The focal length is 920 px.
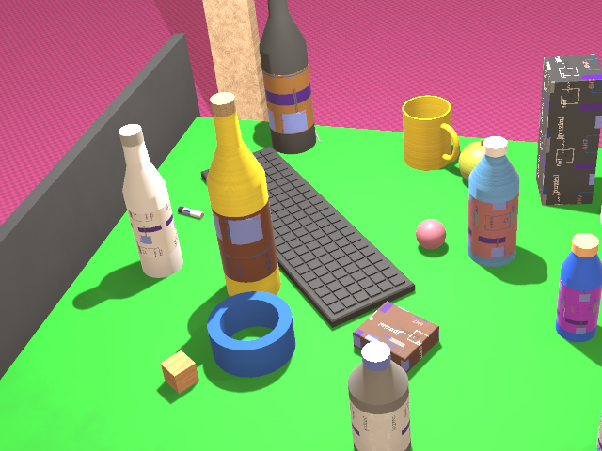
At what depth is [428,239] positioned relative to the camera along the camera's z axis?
50.92 inches

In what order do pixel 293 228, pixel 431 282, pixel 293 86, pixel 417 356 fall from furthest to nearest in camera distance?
pixel 293 86
pixel 293 228
pixel 431 282
pixel 417 356

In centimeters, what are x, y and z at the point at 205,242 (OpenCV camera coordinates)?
(-14.3, 2.6, 138.4)

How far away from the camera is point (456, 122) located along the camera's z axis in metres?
2.796

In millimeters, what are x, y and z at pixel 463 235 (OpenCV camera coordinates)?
(235, 14, 1338)

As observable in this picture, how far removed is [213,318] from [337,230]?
10.52 inches

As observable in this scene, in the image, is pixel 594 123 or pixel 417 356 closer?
pixel 417 356

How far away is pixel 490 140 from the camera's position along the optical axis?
3.928 ft

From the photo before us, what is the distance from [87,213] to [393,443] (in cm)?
60.3

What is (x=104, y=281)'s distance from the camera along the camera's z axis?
52.52 inches

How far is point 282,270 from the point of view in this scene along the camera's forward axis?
1.310 metres

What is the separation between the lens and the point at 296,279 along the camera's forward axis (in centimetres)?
127.4

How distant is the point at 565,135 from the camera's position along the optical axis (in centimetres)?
130.0

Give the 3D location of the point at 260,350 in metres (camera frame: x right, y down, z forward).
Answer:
(-0.050, 0.154, 1.128)

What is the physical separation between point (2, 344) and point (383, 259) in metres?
0.521

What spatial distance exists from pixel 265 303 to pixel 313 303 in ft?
0.257

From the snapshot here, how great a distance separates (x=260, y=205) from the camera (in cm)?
117.8

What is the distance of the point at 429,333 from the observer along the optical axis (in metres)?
1.148

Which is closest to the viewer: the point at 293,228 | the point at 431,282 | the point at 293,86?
the point at 431,282

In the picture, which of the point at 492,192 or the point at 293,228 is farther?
the point at 293,228

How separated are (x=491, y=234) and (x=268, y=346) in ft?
1.132

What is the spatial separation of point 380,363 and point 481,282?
350mm

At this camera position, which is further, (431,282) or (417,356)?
(431,282)
